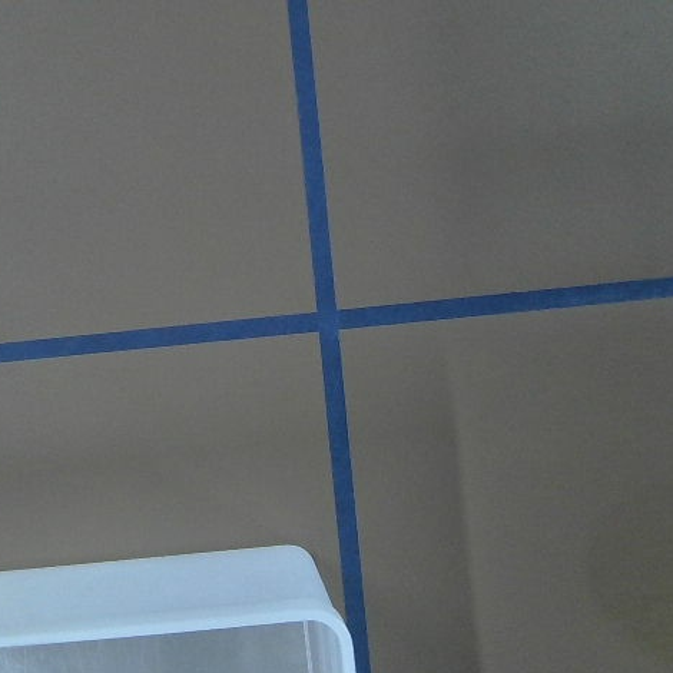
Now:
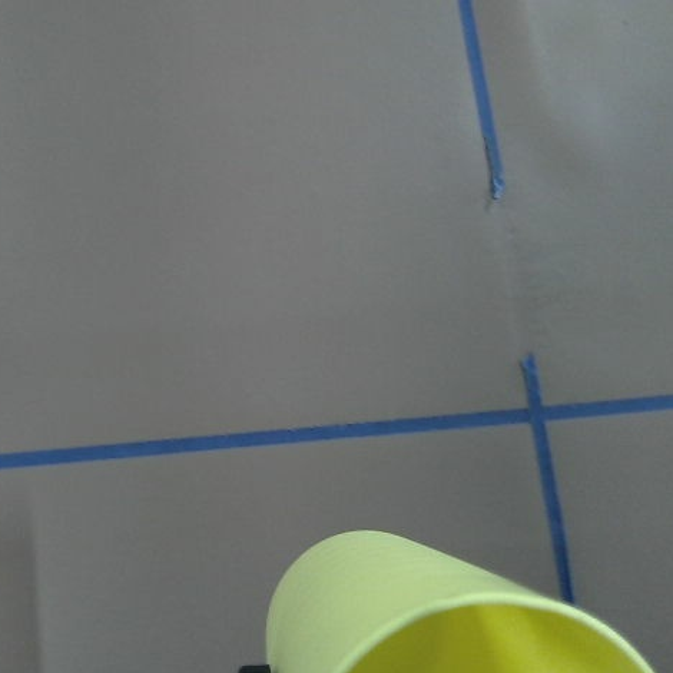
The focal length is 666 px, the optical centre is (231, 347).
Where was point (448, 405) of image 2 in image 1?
out of view
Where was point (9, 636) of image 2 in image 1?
[427, 532]
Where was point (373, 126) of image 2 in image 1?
out of view
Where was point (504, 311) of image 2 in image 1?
out of view
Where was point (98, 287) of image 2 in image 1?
[529, 69]
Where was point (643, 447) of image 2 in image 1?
out of view
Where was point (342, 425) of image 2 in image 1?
out of view
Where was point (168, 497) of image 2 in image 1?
[634, 360]
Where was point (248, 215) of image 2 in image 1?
out of view
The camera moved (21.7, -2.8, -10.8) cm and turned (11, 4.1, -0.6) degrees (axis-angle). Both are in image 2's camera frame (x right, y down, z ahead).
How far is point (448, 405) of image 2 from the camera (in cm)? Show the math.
Match in image 1: out of view, so can't triangulate
Estimated depth ≈ 45.4 cm
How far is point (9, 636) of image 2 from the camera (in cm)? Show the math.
Match in image 1: (427, 532)
Lens distortion: small
Corrected for the turn = (427, 532) rotated by (-11, -4.1, 0.6) degrees = (386, 676)
Disparity in x = 386 - 9 = 377 px
Pixels from centre = 386 - 231 = 155 px
Depth = (focal length · move right - pixels from centre · move ahead) / disparity = (666 · 21.7 - 155 · (-10.8)) / 377 = (14452.2 - (-1674)) / 377 = 16126.2 / 377 = 42.8 cm
